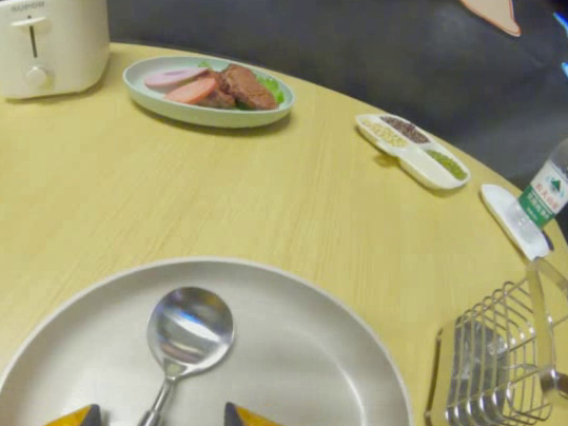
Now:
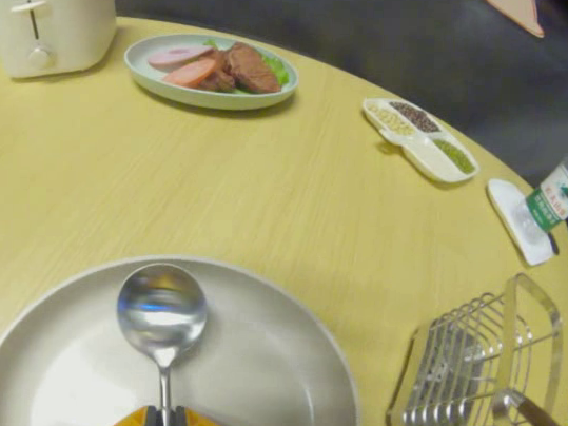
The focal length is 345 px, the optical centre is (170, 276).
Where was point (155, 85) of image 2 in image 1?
[155, 104]
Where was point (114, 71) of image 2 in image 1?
[111, 92]
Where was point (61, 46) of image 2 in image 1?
[59, 66]
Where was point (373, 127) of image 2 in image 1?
[368, 141]
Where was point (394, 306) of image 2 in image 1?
[415, 309]
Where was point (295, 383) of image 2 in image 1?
[340, 382]
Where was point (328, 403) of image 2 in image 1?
[376, 399]
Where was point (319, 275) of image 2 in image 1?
[341, 283]
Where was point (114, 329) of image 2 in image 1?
[137, 345]
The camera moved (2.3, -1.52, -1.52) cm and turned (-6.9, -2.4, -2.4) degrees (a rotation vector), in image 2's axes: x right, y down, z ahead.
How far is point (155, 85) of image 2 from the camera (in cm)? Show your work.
Match in image 1: (155, 104)
Lens distortion: too large to triangulate
Depth ≈ 30.8 cm
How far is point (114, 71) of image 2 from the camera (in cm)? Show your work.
Match in image 1: (111, 92)
Lens distortion: too large to triangulate
Depth ≈ 35.7 cm
